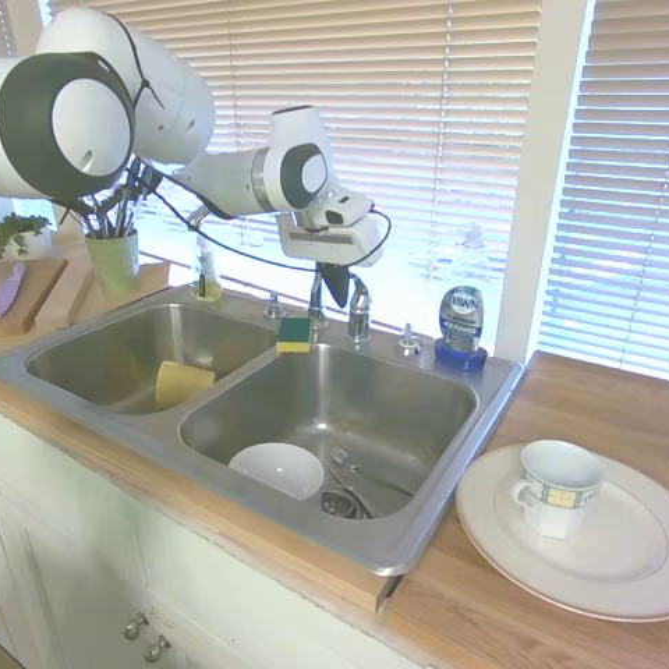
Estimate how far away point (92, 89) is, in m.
0.395
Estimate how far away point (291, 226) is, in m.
0.929
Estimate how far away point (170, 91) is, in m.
0.518
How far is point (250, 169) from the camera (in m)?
0.754
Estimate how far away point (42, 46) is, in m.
0.470
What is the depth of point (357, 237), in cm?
83.3
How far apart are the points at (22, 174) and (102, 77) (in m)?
0.093
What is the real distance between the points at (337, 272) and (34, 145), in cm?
60.6
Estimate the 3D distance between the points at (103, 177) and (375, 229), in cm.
50.9
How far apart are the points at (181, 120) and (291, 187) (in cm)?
22.4
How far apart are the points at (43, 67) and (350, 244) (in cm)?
55.0
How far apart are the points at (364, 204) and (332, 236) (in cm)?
7.6
